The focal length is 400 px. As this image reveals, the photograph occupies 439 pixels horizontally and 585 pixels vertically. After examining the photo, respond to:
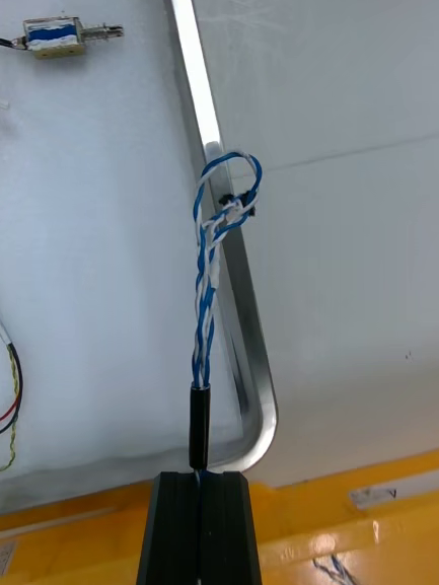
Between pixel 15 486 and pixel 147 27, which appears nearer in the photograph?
pixel 147 27

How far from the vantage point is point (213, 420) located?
26.6 centimetres

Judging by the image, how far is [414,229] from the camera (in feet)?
0.876

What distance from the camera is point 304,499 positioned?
258 mm

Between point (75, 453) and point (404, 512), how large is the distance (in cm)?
19.8

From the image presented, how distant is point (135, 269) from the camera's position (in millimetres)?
248

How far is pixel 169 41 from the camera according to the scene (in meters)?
0.233

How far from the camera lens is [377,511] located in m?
0.223

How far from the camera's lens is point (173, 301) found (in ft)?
0.829

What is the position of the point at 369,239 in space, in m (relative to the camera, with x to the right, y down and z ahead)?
(0.098, -0.034, 0.265)

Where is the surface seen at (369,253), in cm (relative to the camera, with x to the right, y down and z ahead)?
(9.8, -2.5, 26.6)

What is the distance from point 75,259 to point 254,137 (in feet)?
0.441

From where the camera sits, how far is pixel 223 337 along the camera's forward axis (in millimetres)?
260

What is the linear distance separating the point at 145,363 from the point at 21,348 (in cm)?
7.8

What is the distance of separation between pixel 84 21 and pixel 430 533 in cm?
41.1

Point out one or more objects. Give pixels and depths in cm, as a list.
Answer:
- metal tray (192, 78): 21.7 cm
